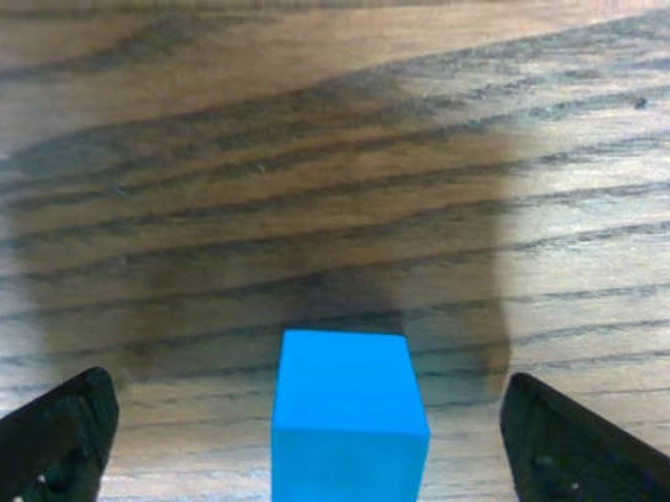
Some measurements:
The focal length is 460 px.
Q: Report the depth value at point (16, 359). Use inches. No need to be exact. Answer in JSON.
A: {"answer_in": 4}
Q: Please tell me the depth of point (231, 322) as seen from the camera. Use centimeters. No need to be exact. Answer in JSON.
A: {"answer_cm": 9}
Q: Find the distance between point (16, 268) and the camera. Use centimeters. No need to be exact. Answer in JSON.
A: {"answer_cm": 9}
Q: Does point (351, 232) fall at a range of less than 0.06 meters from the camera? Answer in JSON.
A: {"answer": false}
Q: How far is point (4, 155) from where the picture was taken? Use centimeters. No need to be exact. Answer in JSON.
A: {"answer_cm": 8}
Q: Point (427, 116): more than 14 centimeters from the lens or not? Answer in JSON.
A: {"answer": false}
